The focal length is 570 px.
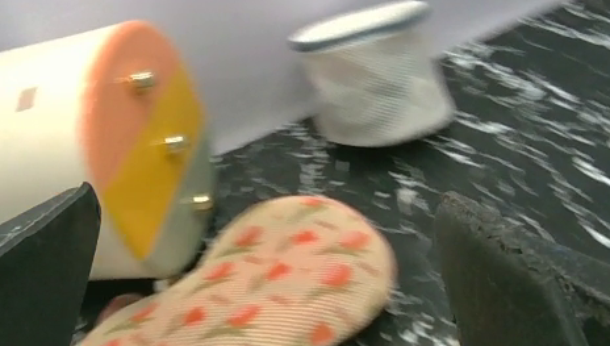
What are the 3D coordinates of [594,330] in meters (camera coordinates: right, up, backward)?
(0.038, -0.021, -0.079)

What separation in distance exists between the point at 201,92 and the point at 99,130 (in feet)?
0.96

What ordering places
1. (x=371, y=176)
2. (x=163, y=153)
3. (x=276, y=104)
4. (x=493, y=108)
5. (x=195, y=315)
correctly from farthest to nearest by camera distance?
(x=276, y=104) → (x=493, y=108) → (x=371, y=176) → (x=163, y=153) → (x=195, y=315)

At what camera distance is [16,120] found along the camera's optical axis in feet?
1.45

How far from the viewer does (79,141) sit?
423 millimetres

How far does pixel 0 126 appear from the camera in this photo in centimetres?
44.6

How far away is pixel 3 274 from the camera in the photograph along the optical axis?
0.10 metres

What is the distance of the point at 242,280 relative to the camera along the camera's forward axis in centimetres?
50.3

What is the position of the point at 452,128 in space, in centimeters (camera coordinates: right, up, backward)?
(17.2, 5.3, -67.8)

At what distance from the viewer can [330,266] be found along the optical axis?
1.619ft

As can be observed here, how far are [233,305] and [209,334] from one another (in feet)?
0.10

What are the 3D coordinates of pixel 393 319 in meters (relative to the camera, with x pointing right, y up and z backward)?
(0.075, -0.125, -0.503)

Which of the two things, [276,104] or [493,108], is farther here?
[276,104]

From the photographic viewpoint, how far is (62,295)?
124 millimetres

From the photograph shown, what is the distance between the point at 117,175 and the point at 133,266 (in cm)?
8.7

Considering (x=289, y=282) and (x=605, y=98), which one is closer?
(x=289, y=282)

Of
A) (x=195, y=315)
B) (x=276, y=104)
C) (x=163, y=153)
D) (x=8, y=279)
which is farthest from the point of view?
(x=276, y=104)

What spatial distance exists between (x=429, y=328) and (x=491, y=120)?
0.29m

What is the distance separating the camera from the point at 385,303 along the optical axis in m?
0.52

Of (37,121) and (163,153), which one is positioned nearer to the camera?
(37,121)

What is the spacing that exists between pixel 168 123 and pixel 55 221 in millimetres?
438

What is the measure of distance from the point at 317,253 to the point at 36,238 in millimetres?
409

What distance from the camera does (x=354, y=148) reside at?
0.69 metres
